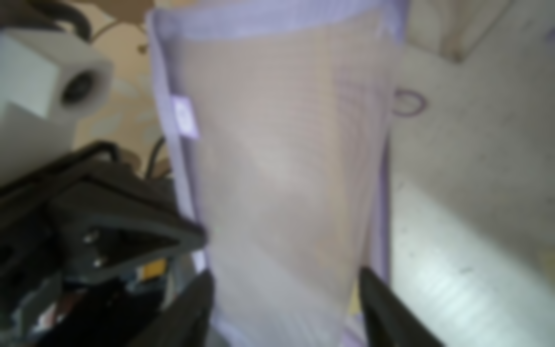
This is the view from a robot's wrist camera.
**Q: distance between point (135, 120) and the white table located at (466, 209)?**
707 millimetres.

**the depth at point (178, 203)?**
143 millimetres.

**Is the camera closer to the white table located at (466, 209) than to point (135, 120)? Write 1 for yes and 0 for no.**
1

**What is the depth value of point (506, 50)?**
113 millimetres.

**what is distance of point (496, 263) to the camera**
114 millimetres.

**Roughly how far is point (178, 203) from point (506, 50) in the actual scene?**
227 millimetres.

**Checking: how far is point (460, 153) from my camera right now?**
127 millimetres.

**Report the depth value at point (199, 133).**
112 millimetres.

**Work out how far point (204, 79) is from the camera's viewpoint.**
95 millimetres.

